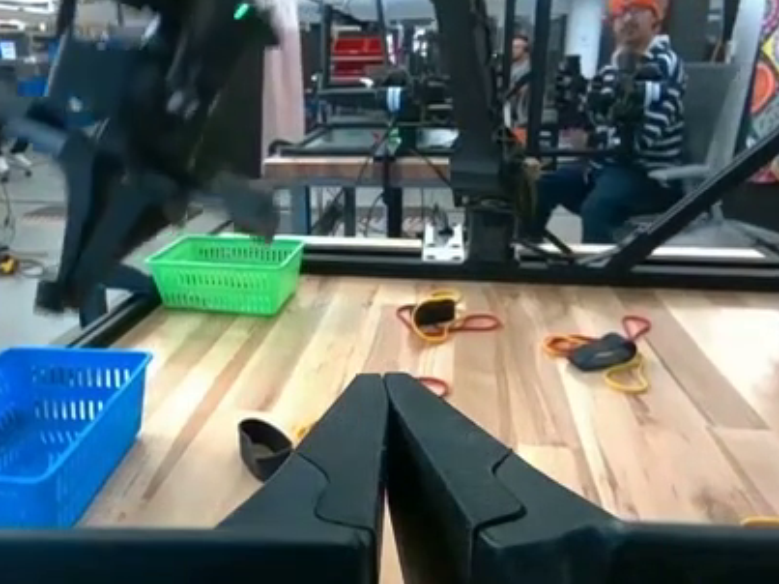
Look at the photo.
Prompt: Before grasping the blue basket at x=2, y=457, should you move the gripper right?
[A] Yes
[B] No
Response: [B]

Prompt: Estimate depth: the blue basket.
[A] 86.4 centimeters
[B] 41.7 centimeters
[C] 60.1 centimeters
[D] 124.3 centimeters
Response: [B]

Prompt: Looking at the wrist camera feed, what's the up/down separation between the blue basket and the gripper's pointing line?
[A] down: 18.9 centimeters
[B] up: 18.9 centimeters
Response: [A]

